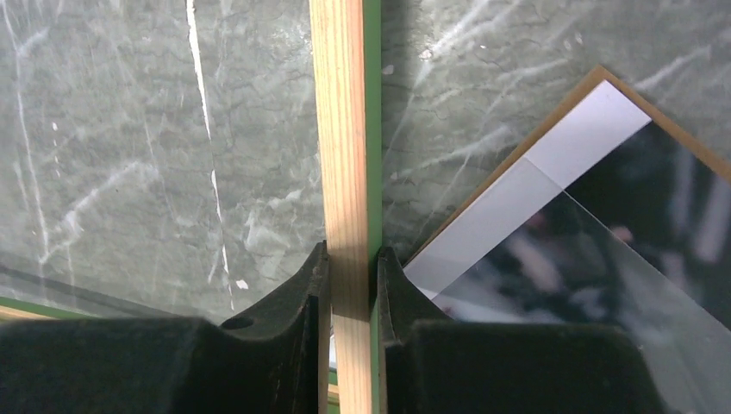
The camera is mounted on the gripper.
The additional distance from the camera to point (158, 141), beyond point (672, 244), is 6.1 centimetres.
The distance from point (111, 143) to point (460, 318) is 18.4 centimetres.
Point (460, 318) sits 14.7 centimetres from the camera.
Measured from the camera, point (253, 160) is 15.7 centimetres away.
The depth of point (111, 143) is 18.4 centimetres.
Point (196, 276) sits 20.2 centimetres from the camera.
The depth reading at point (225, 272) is 19.3 centimetres.
